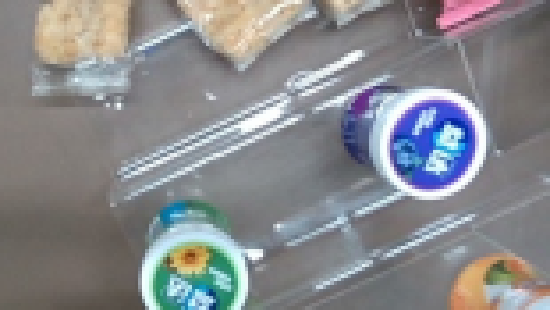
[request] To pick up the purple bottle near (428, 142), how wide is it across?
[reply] 2.1 inches
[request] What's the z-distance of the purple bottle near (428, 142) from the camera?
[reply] 12.8 inches
